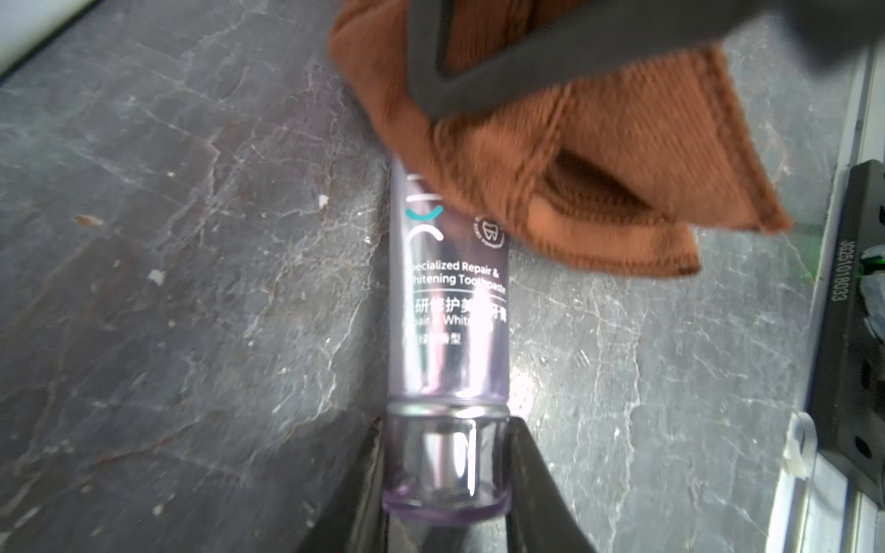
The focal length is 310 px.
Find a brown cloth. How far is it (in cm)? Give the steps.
Pixel: (619, 156)
Edges: (369, 115), (765, 173)
Size in the image = √((765 - 369)² + (173 - 115)²) = 400 px
Physical size ≈ 11.7 cm
Distance from the camera = focal length × physical size / size in the image = 310 × 11.7 / 400 = 9.1 cm
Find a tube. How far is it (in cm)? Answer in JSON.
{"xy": [447, 485], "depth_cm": 7.4}
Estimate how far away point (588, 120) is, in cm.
8.0
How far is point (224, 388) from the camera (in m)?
0.091
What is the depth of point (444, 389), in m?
0.081
